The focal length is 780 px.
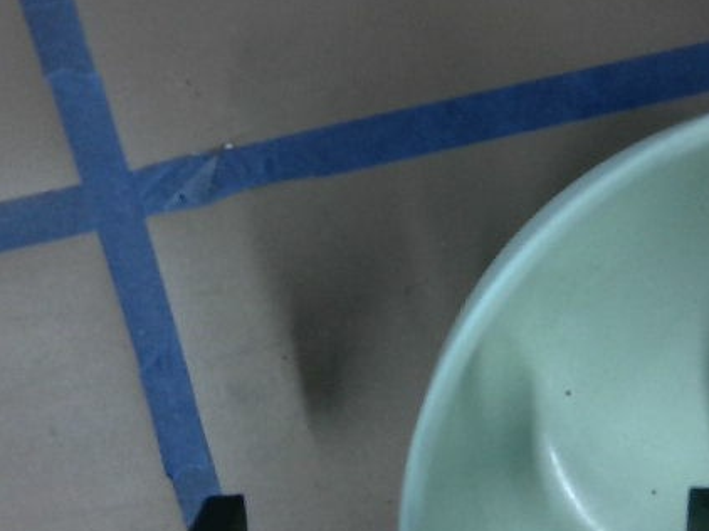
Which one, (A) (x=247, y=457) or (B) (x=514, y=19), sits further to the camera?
(A) (x=247, y=457)

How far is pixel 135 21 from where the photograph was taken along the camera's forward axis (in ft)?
0.504

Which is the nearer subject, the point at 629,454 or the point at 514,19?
the point at 514,19

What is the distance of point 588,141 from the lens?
0.519 feet

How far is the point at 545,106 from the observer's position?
0.156m

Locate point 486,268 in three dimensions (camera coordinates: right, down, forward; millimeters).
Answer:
(28, 1, 166)

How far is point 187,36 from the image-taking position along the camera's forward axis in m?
0.154

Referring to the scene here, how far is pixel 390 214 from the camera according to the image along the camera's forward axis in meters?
0.163

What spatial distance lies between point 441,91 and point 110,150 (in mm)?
68

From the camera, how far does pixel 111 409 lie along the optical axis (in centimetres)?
17.6

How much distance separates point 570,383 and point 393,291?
4.3 cm

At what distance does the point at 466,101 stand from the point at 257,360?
71 millimetres

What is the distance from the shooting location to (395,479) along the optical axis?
0.180m

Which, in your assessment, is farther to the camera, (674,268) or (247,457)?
(247,457)

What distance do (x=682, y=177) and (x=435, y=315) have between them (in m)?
0.058

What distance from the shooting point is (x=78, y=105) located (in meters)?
0.158

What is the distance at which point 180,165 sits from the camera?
161 millimetres

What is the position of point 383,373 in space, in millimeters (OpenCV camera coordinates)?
(7, 24, 173)

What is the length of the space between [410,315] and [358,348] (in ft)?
0.045

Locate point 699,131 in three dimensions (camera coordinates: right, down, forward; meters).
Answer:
(0.069, -0.027, 0.152)

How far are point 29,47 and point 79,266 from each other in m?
0.045
